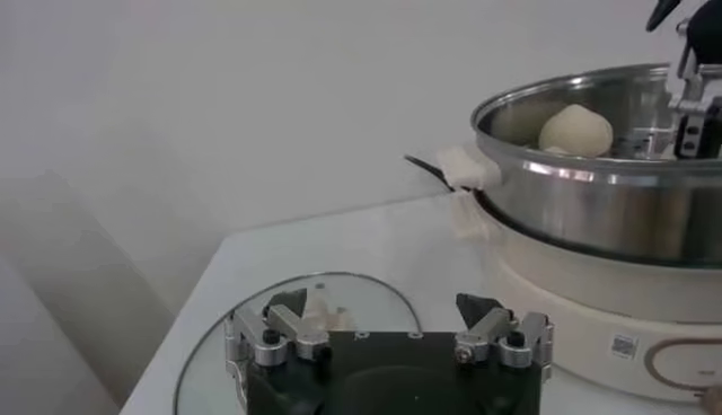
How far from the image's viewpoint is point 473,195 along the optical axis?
1.231 ft

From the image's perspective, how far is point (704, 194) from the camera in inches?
8.80

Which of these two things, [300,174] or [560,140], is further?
[300,174]

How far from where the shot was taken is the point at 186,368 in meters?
0.436

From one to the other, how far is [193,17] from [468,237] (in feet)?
1.718

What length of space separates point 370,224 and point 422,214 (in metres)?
0.094

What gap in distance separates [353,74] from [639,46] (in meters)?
0.464

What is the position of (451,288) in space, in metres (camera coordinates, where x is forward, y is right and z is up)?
(0.482, 0.115, -0.102)

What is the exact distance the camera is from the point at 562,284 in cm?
30.9

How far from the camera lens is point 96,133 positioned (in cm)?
63.5

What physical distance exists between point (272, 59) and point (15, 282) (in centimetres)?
57.1

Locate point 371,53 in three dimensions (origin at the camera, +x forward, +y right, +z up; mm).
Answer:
(594, 14, 250)

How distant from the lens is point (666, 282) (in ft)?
0.837

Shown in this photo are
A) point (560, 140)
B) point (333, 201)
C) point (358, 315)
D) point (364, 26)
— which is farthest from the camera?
point (333, 201)

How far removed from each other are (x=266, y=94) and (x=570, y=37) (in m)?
0.499

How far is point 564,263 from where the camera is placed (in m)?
0.293

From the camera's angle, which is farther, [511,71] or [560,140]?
[511,71]

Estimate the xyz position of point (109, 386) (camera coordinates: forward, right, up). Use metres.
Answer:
(0.909, -0.627, -0.438)

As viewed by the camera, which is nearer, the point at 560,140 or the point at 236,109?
the point at 560,140

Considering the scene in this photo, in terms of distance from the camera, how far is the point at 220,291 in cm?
56.6

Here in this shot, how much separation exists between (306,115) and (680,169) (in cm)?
52.5

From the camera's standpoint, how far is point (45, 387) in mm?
644

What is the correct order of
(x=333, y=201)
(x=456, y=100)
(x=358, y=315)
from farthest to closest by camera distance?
(x=333, y=201) > (x=456, y=100) > (x=358, y=315)
